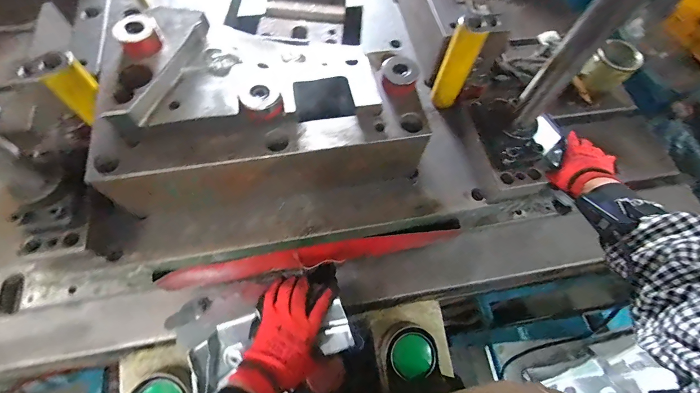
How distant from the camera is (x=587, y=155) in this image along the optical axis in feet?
1.749

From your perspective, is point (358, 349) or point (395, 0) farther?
point (395, 0)

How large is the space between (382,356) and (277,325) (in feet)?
0.657

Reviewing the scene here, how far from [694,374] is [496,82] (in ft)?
1.889

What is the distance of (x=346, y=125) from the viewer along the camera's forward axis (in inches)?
15.40

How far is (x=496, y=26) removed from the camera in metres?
0.482

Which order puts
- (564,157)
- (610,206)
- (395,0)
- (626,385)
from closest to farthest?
(610,206), (564,157), (395,0), (626,385)

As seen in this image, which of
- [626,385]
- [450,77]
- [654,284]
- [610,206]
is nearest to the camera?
[654,284]

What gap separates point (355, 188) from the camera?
18.39 inches

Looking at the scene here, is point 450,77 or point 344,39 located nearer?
point 450,77

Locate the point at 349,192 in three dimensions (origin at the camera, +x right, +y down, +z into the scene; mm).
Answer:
(0, -6, 464)

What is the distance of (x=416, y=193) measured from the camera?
18.49 inches

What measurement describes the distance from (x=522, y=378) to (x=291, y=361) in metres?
0.728

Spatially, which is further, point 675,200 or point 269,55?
point 675,200

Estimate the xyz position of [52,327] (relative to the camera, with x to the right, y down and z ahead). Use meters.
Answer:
(-0.452, 0.199, 0.506)

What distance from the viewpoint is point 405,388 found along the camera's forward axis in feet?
1.666

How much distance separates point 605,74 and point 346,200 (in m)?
0.600

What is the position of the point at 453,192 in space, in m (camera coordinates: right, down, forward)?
(0.149, -0.005, 0.477)

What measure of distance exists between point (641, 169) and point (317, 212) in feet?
2.536

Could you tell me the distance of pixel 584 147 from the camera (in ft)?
1.784

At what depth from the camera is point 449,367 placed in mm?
519

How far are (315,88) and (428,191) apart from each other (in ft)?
0.682

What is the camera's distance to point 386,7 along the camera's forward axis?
63.8cm
